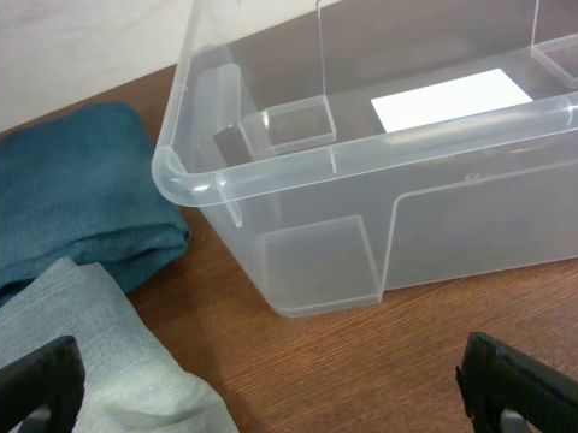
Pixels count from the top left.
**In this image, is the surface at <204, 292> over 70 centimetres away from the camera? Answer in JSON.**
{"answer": false}

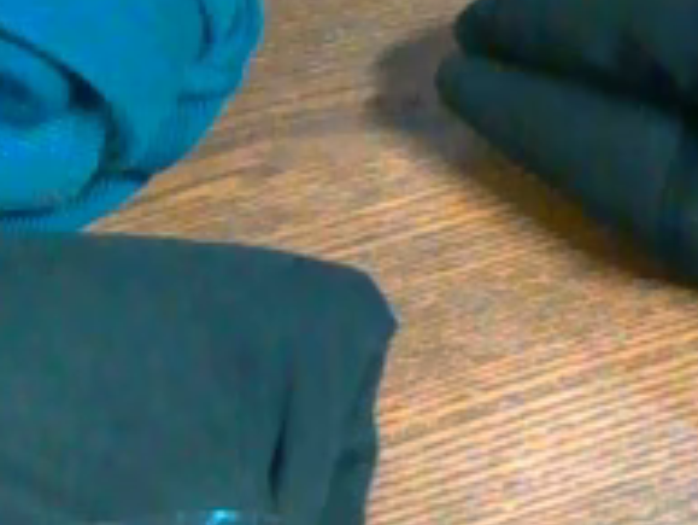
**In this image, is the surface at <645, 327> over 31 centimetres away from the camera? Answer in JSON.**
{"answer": false}

